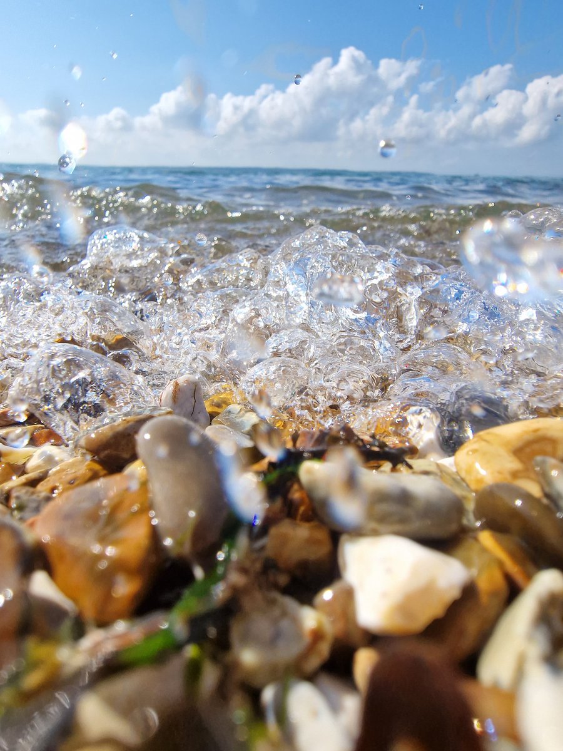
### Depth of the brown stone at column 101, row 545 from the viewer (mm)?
152

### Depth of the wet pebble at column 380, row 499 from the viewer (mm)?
158

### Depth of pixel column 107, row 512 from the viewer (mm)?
160

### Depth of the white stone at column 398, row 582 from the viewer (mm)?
141

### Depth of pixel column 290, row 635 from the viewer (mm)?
141

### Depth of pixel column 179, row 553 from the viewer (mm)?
153

